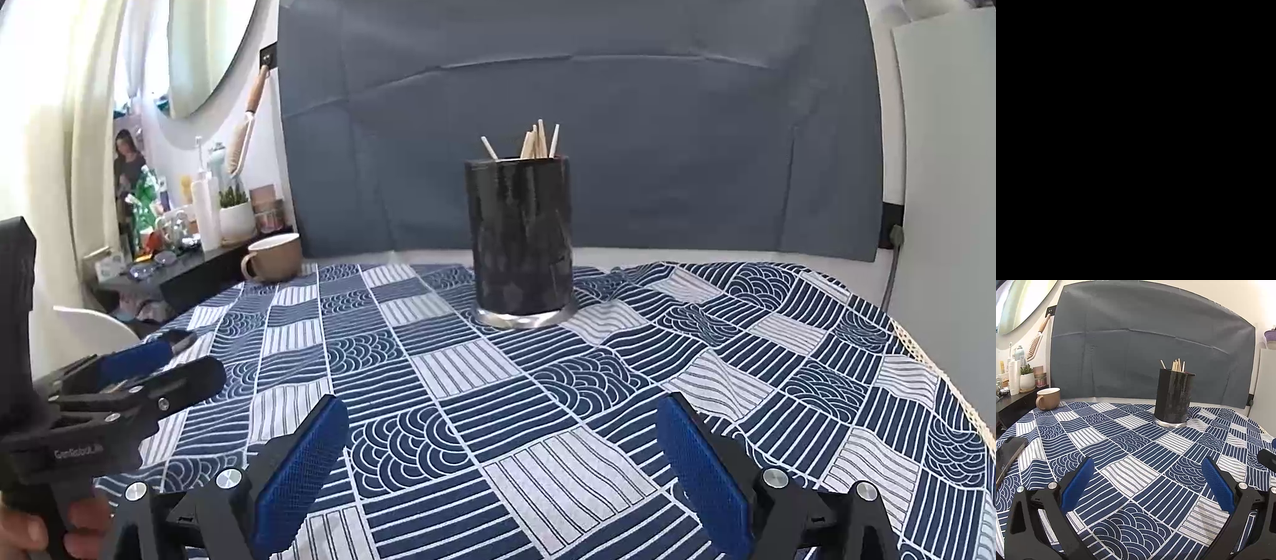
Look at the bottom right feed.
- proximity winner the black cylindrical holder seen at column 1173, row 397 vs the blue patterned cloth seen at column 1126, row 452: The blue patterned cloth.
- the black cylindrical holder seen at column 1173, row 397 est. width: 10.1 centimetres.
